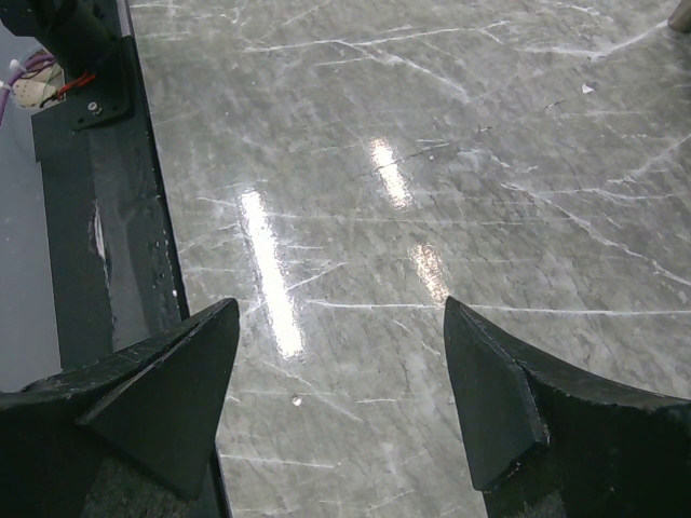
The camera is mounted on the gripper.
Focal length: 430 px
* **the surface at column 392, row 107 range from camera:** 42 cm
* **the surface at column 241, row 33 camera range:** 47 cm
* **3D distance between the surface at column 252, row 332 and the surface at column 241, row 33:** 34 cm
* **camera depth of the surface at column 658, row 122:** 37 cm
